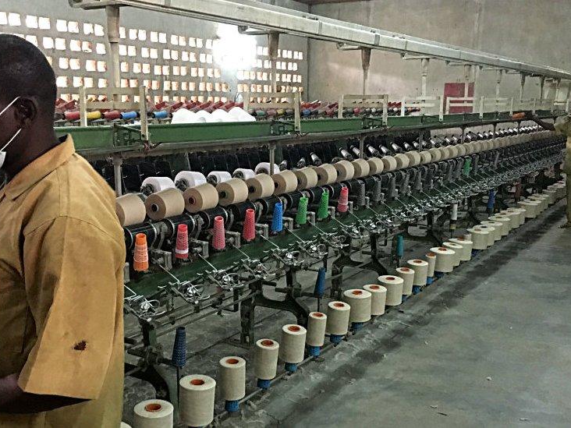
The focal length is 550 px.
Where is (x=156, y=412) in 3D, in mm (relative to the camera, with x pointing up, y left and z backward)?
(-988, 644, -2750)

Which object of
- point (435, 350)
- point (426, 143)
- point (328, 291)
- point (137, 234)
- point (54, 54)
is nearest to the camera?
point (137, 234)

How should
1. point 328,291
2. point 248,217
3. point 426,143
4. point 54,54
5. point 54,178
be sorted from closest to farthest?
point 54,178
point 248,217
point 328,291
point 426,143
point 54,54

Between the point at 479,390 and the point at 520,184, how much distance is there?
6.93m

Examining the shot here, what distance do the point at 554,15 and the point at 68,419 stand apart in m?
15.2

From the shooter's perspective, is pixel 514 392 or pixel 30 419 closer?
pixel 30 419

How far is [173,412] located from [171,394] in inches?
4.0

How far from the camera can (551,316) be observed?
518 cm

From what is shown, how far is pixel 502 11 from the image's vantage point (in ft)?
46.2

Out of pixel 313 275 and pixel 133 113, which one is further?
pixel 313 275

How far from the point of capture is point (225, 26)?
43.7 ft

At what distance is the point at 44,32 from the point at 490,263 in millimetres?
8043

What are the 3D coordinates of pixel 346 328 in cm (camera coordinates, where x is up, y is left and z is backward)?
(-86, -46, -418)

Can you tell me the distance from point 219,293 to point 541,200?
759 centimetres

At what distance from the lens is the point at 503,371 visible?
13.3 ft

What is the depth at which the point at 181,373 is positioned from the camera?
13.1 ft

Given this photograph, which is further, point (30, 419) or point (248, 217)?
point (248, 217)

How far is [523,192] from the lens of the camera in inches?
443

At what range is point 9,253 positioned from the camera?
105 centimetres

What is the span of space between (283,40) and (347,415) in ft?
44.8

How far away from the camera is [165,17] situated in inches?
468

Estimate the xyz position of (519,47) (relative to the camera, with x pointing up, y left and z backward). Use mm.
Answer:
(4155, -5836, -14055)

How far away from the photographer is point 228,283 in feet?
11.1
